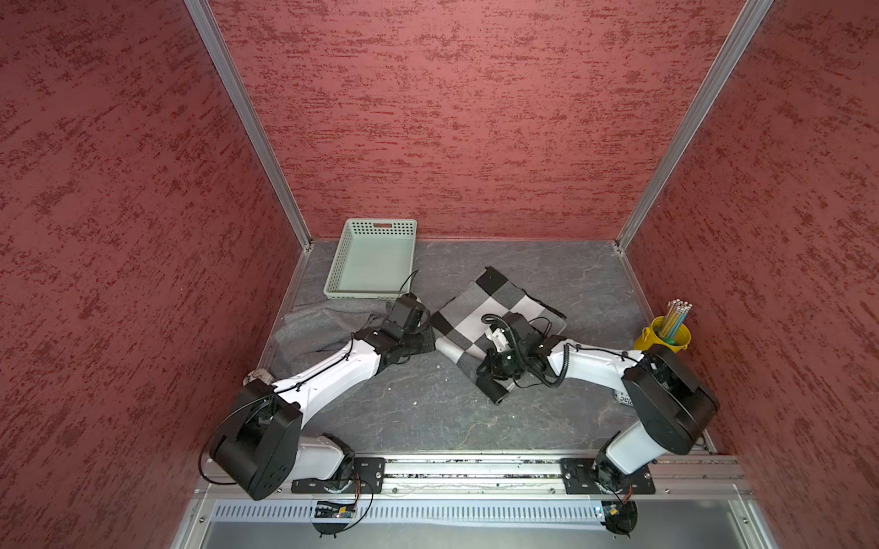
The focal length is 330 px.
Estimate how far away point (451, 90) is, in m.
0.85
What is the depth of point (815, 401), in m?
0.61
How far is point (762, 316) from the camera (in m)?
0.71
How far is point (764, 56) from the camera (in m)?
0.71
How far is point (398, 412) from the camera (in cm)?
85.1
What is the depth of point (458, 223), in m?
1.21
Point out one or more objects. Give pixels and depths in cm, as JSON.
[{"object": "colored pencils bundle", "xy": [676, 311], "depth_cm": 84.8}]
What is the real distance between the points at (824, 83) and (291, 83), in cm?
111.8
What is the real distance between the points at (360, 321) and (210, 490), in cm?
49.1
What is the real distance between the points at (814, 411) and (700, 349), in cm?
28.4
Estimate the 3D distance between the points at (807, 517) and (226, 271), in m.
1.33
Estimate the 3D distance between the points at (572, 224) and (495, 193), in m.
0.33
